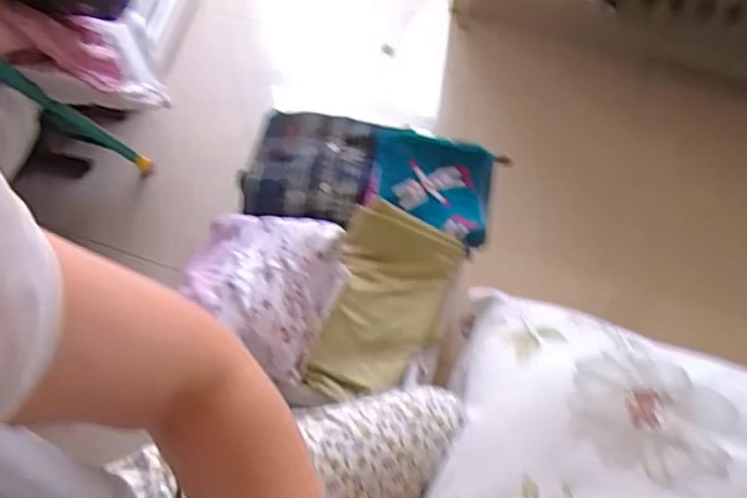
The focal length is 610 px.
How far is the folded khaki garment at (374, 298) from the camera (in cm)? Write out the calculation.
Opposite edges: (392, 204), (330, 399)
Actual size ≈ 27.5 cm
Apparent size = sqrt((392 - 330)^2 + (399 - 204)^2) = 205 px
Distance from the camera = focal length * actual size / apparent size = 610 * 27.5 / 205 = 81.8 cm
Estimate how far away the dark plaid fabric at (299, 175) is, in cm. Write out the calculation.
Opposite edges: (242, 171), (370, 171)
Actual size ≈ 19.9 cm
Apparent size = 370 - 242 = 128 px
Distance from the camera = focal length * actual size / apparent size = 610 * 19.9 / 128 = 94.8 cm
